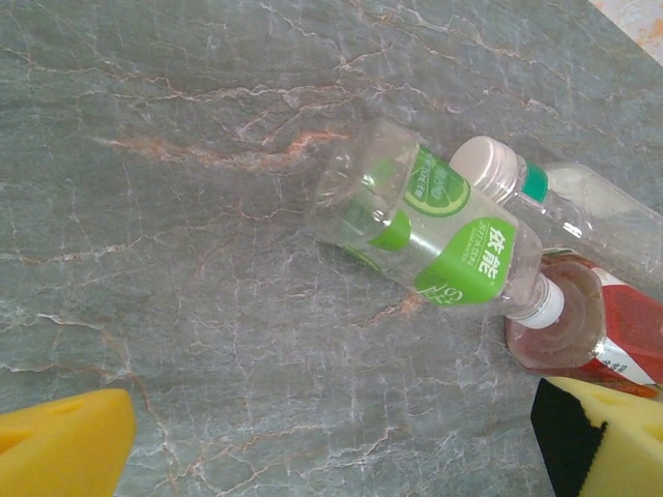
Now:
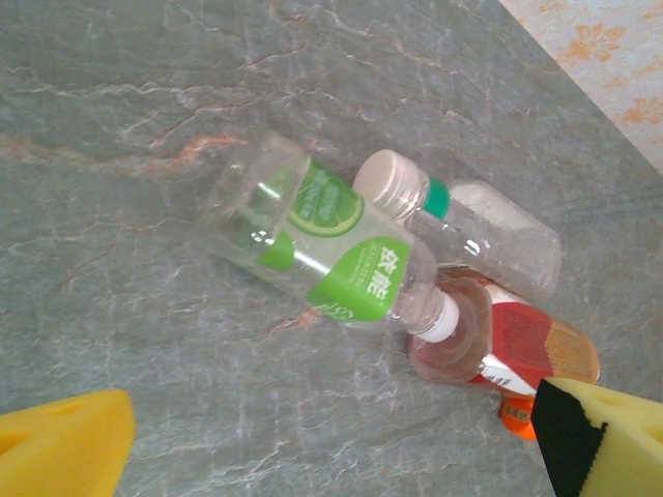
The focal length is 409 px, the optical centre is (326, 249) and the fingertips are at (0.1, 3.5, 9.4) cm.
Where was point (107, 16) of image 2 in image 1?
[223, 28]
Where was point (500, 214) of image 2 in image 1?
[602, 196]
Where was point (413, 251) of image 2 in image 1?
[519, 231]
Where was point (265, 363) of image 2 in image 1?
[372, 349]
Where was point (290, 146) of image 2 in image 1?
[399, 131]
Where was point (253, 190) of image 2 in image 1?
[370, 172]
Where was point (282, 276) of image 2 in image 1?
[394, 258]
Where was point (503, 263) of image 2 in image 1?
[608, 246]
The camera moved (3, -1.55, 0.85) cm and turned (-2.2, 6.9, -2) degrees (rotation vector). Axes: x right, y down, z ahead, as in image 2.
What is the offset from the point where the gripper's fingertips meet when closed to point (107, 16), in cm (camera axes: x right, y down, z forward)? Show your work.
Same point in image 1: (223, 28)
Lens distortion: small
With the camera's turn undone = (223, 28) rotated by (2.2, -6.9, 2) degrees = (174, -6)
Parallax in x = 174 - 107 = 67 px
Pixels from centre = 174 - 326 = -152 px
Depth = (focal length * move right - pixels from centre * move ahead) / parallax = (409 * 3 - (-152) * 0.85) / 67 = (1227 - (-129.2)) / 67 = 1356.2 / 67 = 20.2 cm
Right of the camera ~ -10.9 cm
Down from the camera ~ -11.7 cm
From the fingertips = (right, down, depth) - fingertips = (-10.9, -11.7, 20.2) - (0.1, 3.5, 9.4) = (-11.0, -15.2, 10.8) cm
Between the fingers? no
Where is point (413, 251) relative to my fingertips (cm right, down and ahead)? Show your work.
Same point in image 1: (519, 231)
Lens distortion: small
With the camera's turn undone = (519, 231) rotated by (2.2, -6.9, 2) degrees = (463, 222)
Parallax in x = 463 - 413 = 50 px
Pixels from centre = 463 - 326 = 137 px
Depth = (focal length * move right - pixels from centre * move ahead) / parallax = (409 * 3 - 137 * 0.85) / 50 = (1227 - 116.45) / 50 = 1110.55 / 50 = 22.2 cm
Right of the camera = (x - centre x) * depth / focal length = (413 - 326) * 22.2 / 409 = 4.7 cm
Down from the camera = (y - centre y) * depth / focal length = (251 - 249) * 22.2 / 409 = 0.1 cm
From the fingertips = (right, down, depth) - fingertips = (4.7, 0.1, 22.2) - (0.1, 3.5, 9.4) = (4.6, -3.4, 12.8) cm
Between the fingers? no
